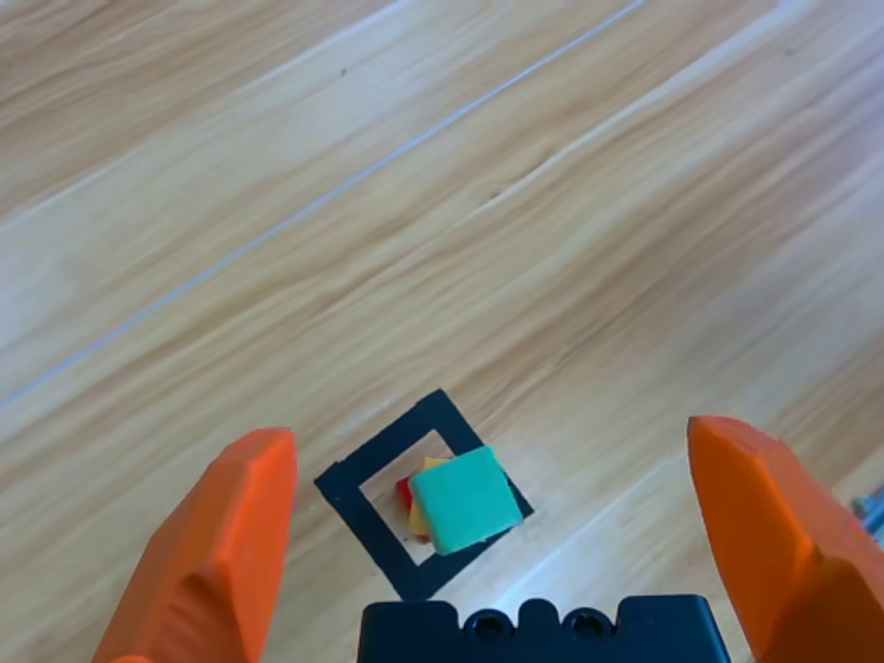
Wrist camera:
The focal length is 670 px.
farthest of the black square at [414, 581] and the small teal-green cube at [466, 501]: The black square
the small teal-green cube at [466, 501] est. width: 4.1 centimetres
